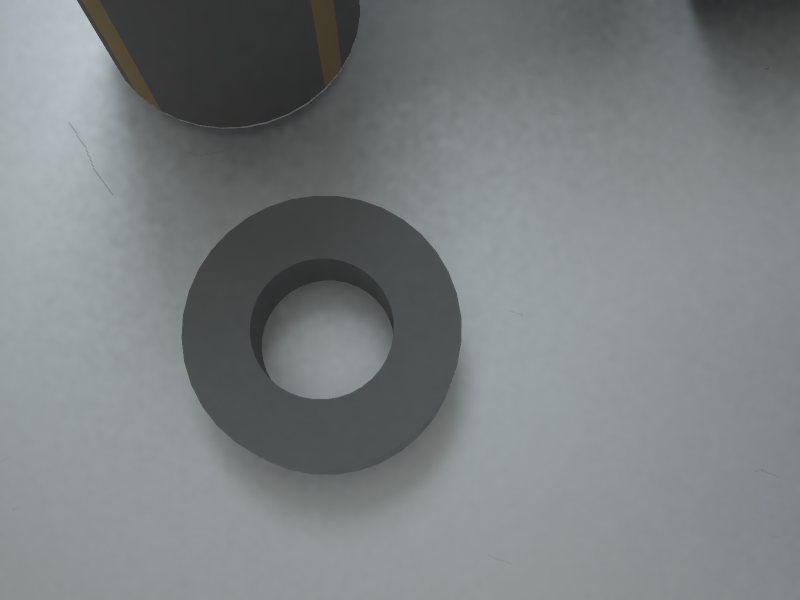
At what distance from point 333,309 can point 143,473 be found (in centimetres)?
5.9

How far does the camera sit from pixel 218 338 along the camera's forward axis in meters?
0.21

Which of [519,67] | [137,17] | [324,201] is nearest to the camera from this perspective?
[137,17]

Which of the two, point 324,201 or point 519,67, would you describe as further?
point 519,67

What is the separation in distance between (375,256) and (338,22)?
5.6 cm

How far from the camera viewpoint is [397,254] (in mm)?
214

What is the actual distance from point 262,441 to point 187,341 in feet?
0.09

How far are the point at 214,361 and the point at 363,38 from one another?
0.10 m

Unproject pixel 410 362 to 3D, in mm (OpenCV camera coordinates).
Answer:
(2, 14, 208)

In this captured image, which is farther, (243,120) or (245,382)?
(243,120)

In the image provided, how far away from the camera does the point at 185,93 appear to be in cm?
22.0

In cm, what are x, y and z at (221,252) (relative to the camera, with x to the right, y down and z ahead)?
(-4.0, -1.1, 21.4)

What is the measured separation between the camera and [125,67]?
0.22 m

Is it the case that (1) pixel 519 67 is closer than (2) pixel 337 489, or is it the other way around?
(2) pixel 337 489

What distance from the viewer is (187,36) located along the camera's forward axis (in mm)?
193

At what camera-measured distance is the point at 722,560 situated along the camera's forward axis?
21.6 centimetres

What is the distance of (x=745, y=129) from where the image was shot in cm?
24.2

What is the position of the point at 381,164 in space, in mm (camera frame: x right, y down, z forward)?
(-5, -34, 240)

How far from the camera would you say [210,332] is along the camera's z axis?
21.0cm

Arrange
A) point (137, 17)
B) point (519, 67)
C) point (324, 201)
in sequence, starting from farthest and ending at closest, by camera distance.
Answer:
point (519, 67) > point (324, 201) > point (137, 17)

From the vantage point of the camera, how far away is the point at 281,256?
8.42 inches

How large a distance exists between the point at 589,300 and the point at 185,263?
0.327 ft

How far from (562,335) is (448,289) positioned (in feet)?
0.11
